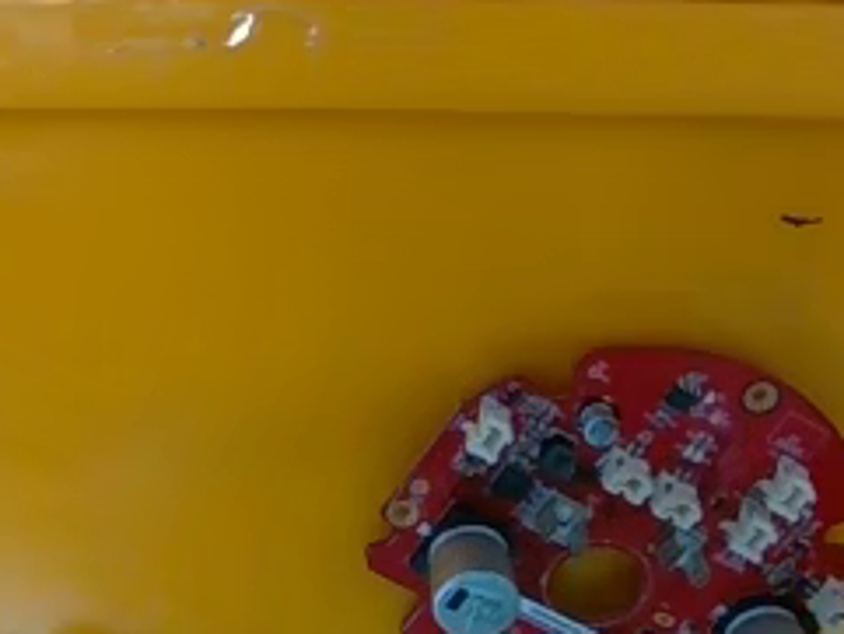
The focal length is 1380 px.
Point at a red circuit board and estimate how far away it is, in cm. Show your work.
Location: (726, 432)
Opposite edges: (390, 535), (828, 535)
Apparent size = 828 - 390 = 438 px
Real size: about 8.4 cm
Depth = focal length * real size / apparent size = 1380 * 8.4 / 438 = 26.5 cm
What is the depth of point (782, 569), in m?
0.266
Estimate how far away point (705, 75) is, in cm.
17.9
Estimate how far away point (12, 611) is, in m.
0.274
